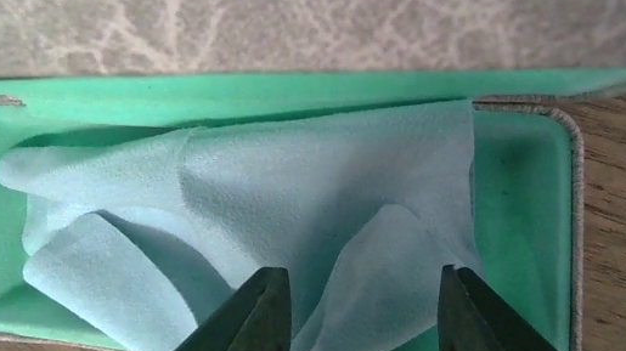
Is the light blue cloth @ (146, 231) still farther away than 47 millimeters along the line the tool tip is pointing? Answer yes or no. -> No
